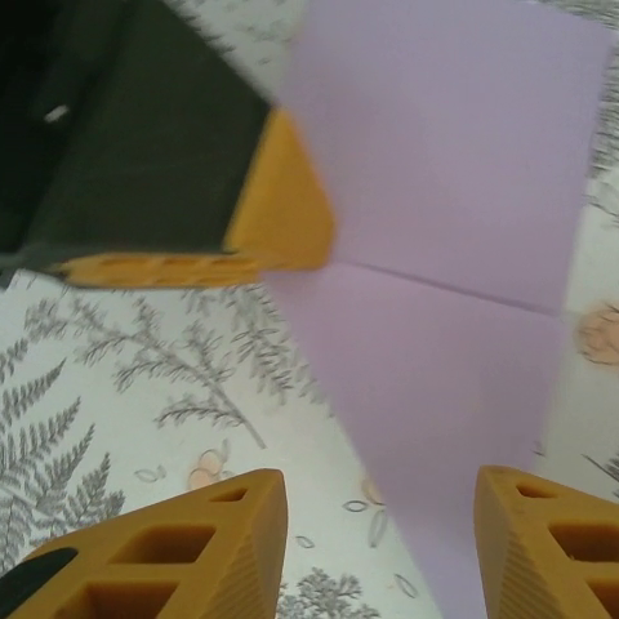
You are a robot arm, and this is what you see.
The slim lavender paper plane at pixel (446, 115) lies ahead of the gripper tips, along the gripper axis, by 4.7 in.
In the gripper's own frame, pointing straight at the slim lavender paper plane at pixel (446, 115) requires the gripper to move up.
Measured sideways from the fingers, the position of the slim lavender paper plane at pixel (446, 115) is 0.9 in right.
